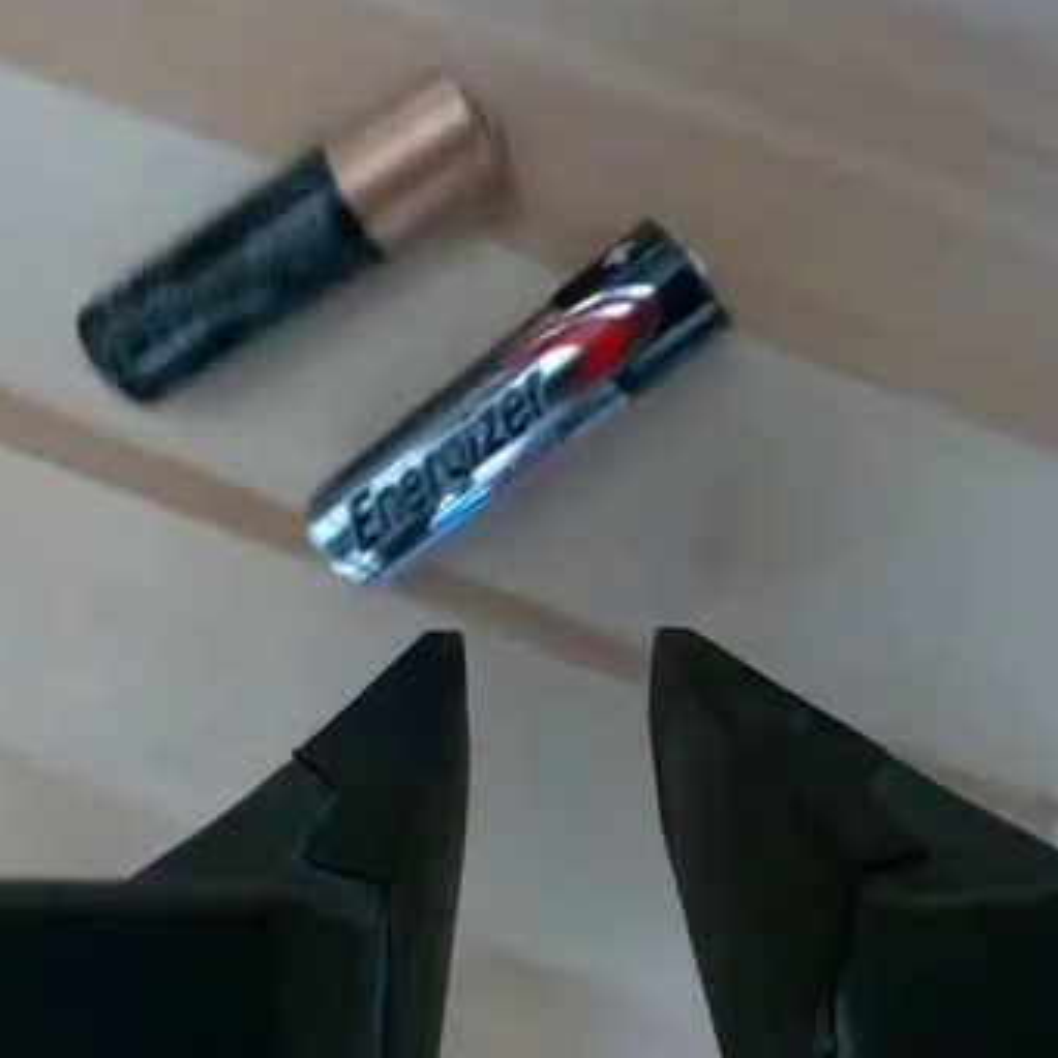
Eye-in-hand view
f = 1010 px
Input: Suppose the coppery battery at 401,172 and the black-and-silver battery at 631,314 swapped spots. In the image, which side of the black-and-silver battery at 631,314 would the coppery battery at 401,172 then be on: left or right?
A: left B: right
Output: B
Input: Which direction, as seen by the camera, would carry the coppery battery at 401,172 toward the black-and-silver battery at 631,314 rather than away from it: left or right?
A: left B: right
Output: B
